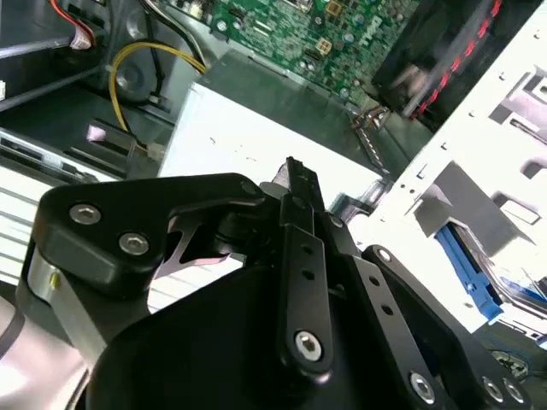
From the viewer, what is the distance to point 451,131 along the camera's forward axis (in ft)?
0.623

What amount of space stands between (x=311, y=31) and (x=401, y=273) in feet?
0.866

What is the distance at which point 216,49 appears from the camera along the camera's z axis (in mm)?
329

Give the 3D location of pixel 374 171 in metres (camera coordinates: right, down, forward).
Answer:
(0.068, -0.021, 0.224)

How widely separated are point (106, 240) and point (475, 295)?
0.326 m

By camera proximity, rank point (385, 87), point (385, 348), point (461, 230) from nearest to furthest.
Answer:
point (385, 348) → point (385, 87) → point (461, 230)

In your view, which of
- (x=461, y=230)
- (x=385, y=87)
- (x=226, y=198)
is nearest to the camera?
(x=226, y=198)

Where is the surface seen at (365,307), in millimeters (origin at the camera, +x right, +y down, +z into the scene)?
(23, 25, 82)

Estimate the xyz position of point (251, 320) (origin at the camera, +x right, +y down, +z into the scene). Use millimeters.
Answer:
(-4, 26, 73)

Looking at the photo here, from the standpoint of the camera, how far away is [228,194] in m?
0.107

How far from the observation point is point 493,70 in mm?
172

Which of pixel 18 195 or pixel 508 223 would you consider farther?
pixel 508 223

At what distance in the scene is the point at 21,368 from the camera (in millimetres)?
372

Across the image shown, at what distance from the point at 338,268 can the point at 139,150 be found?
0.760 ft

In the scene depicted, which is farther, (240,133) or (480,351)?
(240,133)

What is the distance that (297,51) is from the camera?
31.5cm

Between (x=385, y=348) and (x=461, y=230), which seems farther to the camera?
(x=461, y=230)

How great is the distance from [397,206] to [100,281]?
0.620ft

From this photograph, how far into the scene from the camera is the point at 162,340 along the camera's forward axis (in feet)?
0.198

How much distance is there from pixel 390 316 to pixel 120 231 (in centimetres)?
6.5

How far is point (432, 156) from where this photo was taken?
0.198m

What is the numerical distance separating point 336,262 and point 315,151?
122mm

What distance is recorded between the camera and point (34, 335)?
0.399 meters
